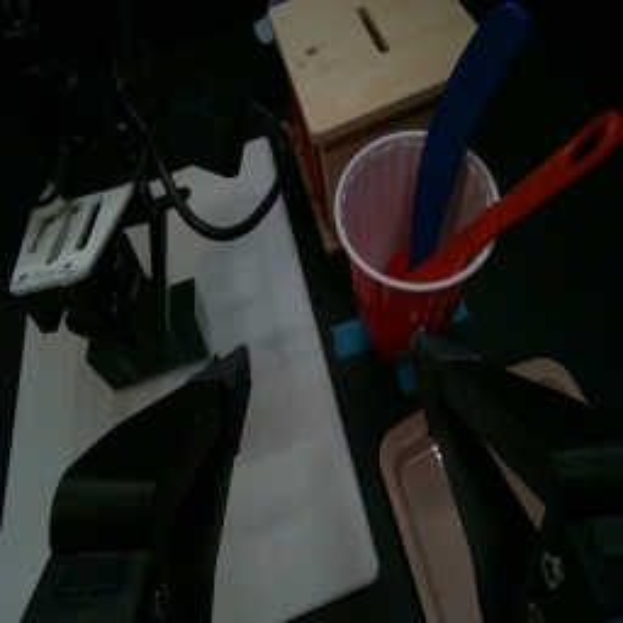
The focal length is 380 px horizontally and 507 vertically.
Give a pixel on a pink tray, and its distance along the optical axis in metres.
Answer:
(436, 526), 0.256 metres

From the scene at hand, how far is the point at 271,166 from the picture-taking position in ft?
1.393

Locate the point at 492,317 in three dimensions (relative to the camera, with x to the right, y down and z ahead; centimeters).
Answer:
(15.0, 0.5, 31.9)

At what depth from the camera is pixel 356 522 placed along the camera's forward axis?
10.36 inches

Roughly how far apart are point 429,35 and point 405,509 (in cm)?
27.3

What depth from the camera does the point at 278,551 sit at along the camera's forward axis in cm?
26.2

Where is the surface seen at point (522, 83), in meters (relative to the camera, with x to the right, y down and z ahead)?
(0.243, -0.197, 0.441)

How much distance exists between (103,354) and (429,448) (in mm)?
252

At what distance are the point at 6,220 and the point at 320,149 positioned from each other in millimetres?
402

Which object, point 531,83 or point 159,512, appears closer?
point 159,512

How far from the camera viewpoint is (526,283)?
0.329m

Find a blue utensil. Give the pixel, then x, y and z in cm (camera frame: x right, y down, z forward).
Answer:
(478, 98), at (9.5, -9.2, 22.0)

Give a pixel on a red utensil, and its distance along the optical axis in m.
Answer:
(522, 191), 0.198 m

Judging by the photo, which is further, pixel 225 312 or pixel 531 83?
pixel 531 83

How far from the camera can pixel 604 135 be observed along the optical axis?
0.163 meters

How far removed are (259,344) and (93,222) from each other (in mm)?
148

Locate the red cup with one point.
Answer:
(410, 232)

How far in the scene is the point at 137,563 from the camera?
0.226 ft

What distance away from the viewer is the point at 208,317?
349 millimetres

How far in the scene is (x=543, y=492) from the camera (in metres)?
0.075

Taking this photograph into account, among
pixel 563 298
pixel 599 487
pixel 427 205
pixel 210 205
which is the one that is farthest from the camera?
pixel 210 205
